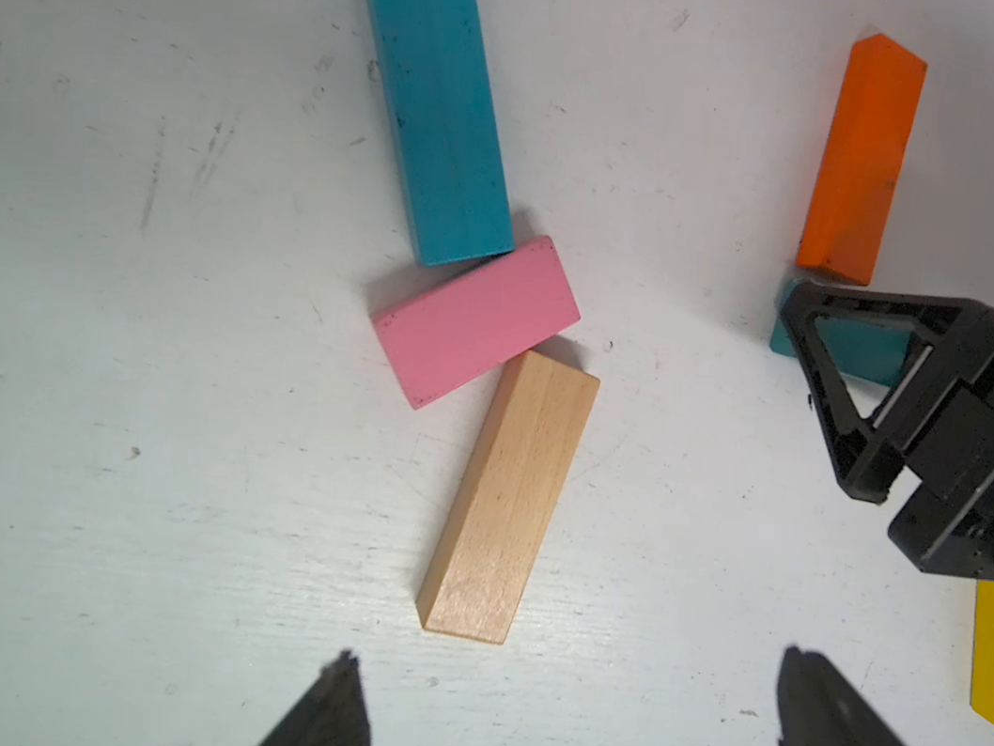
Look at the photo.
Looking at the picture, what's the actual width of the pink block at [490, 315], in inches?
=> 1.1 inches.
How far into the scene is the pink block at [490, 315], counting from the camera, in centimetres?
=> 19.3 centimetres.
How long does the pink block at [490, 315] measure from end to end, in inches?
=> 2.3 inches.
